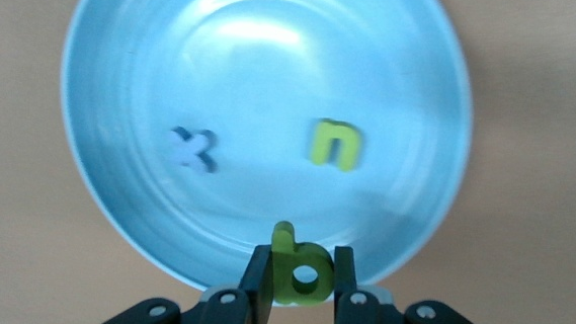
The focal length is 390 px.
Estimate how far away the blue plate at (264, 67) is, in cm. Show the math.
Real span ≈ 19.5 cm
Edge pixels: (63, 97), (467, 82)
Apparent span = √((467 - 63)² + (97 - 82)²) = 404 px
Depth = focal length · real span / apparent span = 390 · 19.5 / 404 = 18.8 cm
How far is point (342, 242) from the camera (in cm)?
21.5
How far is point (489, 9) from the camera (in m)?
0.185
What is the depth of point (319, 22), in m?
0.191
